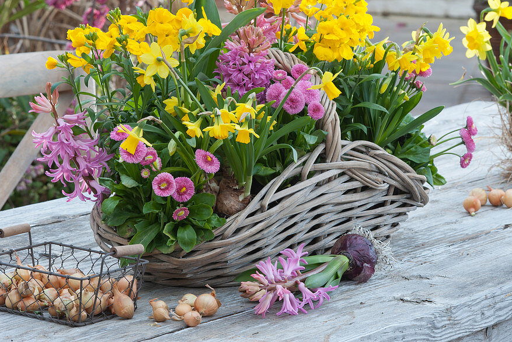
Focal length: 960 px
Does the wicker basket located at 295,209 have a width larger than 82 cm? Answer: no
What's the range from the camera to the wicker basket located at 295,209 in cm? Answer: about 124.9 cm
What distance separates the wire mesh basket located at 62,279 from the camera in cm? Answer: about 119.9 cm
how far between the pile of small bulbs located at 65,293 and the wire mesh basket located at 62,279
(in cm) Answer: about 2.0 cm
